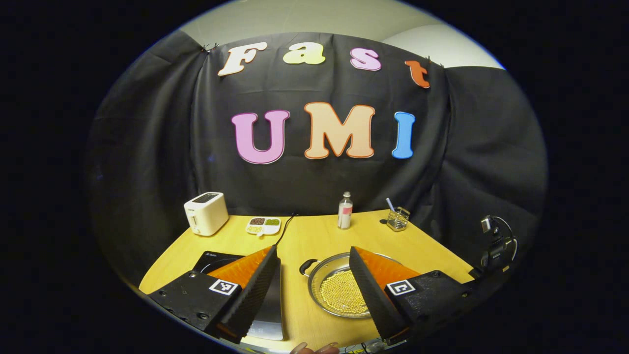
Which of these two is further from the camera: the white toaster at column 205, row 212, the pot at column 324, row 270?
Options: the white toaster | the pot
the white toaster
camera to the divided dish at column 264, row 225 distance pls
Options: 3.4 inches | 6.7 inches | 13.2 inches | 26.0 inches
26.0 inches
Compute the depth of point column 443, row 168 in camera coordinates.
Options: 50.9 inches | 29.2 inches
29.2 inches
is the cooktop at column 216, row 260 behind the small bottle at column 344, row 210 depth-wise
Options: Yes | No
No
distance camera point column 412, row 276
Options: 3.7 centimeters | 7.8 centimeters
7.8 centimeters
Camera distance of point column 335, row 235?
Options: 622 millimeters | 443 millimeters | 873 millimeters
622 millimeters
